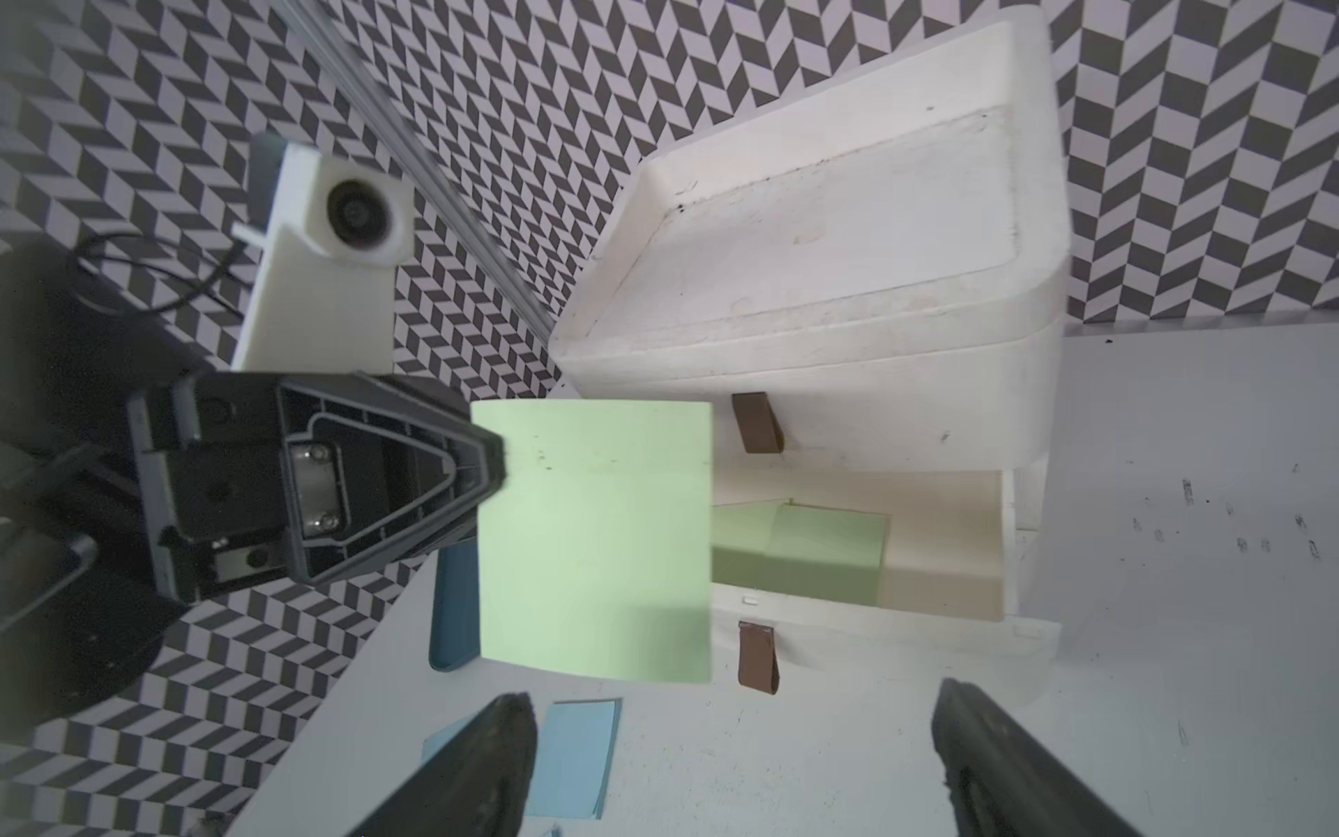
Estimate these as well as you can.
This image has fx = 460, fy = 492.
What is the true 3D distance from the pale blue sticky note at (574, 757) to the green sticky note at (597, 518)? I get 33.8 cm.
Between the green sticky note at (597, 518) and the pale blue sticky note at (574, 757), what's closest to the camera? It's the green sticky note.
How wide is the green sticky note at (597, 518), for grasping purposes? Just about 7.4 cm.
